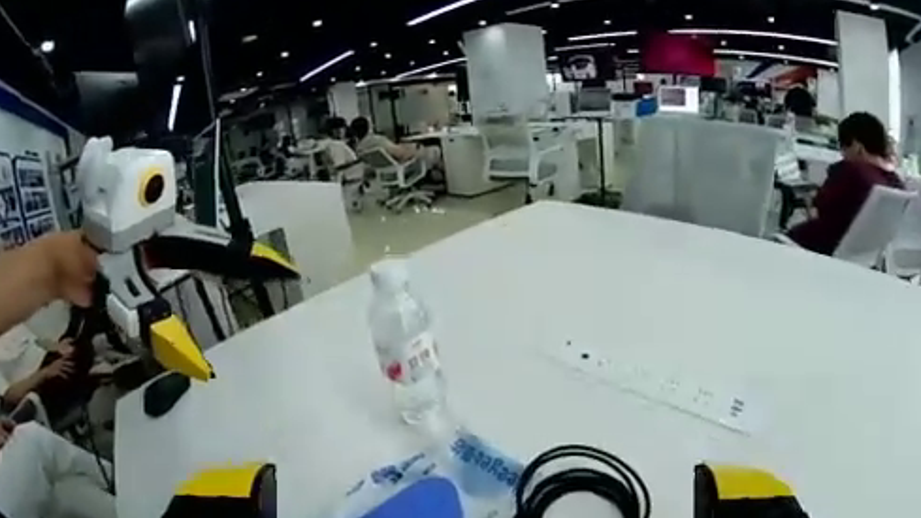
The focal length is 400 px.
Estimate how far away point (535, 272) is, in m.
0.728
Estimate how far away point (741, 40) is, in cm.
410.1
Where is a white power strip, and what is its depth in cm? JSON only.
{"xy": [726, 407], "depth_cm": 36.7}
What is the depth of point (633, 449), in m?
0.347
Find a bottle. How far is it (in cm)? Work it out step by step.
Position in the image: (407, 351)
Opposite edges: (375, 348), (432, 335)
Size in the image = sqrt((432 - 375)**2 + (348 - 335)**2) = 58 px
Physical size ~ 5.7 cm
Distance from the camera = focal length * physical size / size in the image = 400 * 5.7 / 58 = 39.3 cm
